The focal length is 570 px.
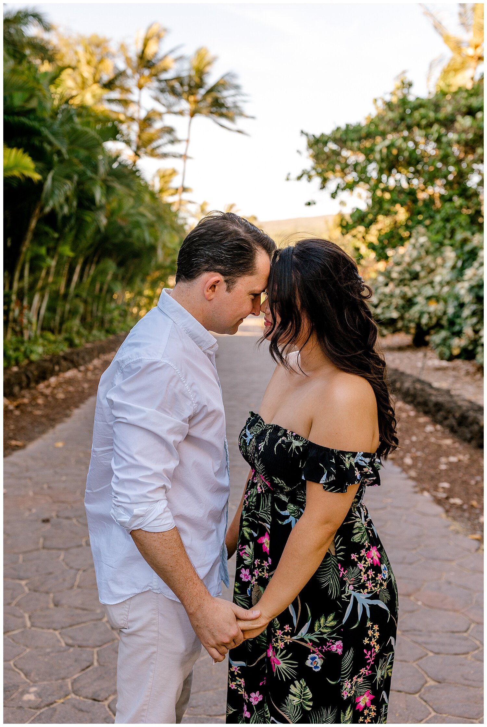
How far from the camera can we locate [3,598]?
11.9 feet

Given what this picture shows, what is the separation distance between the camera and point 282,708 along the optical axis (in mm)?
1727

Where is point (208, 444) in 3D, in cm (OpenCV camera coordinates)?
(-11, 25, 174)

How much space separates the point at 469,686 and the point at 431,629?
1.61ft

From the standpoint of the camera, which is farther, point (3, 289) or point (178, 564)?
point (3, 289)

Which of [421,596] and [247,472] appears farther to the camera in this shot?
[247,472]

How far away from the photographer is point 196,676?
3088 mm

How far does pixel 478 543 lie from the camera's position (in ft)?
15.2

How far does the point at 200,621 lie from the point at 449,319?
32.5 feet

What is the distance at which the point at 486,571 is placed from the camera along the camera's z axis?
11.7ft

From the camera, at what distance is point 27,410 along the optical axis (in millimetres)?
8031

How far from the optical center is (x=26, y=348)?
942 cm

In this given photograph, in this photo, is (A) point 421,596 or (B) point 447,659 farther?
(A) point 421,596

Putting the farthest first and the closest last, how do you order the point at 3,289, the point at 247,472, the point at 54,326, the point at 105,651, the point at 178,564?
the point at 54,326 > the point at 3,289 > the point at 247,472 > the point at 105,651 > the point at 178,564

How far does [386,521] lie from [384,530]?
232 millimetres

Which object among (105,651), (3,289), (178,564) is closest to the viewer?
(178,564)

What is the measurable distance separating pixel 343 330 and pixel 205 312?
0.43 metres

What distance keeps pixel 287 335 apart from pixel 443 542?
144 inches

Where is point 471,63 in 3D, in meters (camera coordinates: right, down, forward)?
(4.79, -6.30, 11.94)

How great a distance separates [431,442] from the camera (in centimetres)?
728

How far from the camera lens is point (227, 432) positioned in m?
7.57

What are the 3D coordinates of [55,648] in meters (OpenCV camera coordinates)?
(-1.07, 1.62, 3.22)

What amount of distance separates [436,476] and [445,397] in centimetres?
208
